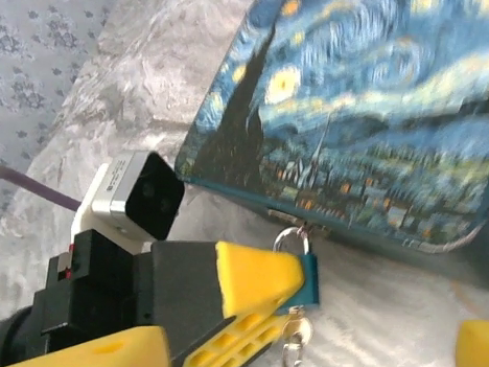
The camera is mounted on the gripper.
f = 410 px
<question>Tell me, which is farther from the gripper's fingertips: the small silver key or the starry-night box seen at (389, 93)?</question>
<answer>The small silver key</answer>
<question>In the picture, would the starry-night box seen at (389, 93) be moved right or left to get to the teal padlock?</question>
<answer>Left</answer>
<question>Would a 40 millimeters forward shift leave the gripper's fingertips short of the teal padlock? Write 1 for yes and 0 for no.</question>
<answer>1</answer>
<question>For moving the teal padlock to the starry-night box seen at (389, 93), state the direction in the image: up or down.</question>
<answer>Up</answer>
